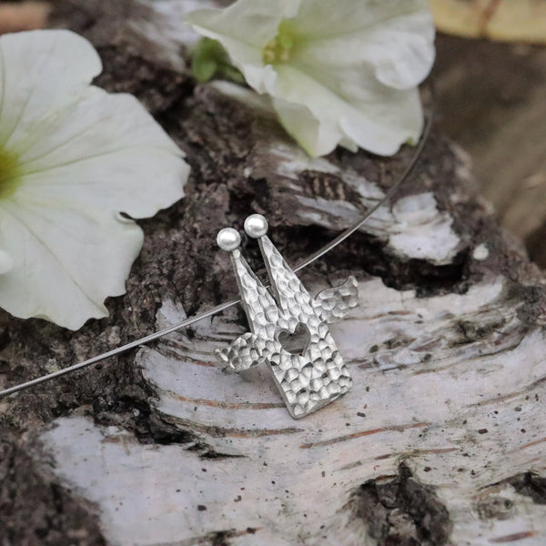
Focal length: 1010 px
camera to the heart cutout in pendant seen at column 296, row 339 distance pls
Answer in millimeters. Just the number. 162
In this picture, how far from the camera is the yellow flower center seen at column 279, row 46, in millimeters? Just the number. 178
The hammered silver pendant seen at column 288, row 327 is how far from the camera, in millimeters? Just the number. 158
Say whether point column 357, row 392 is located less than 300 millimeters from the camera that shot this. Yes
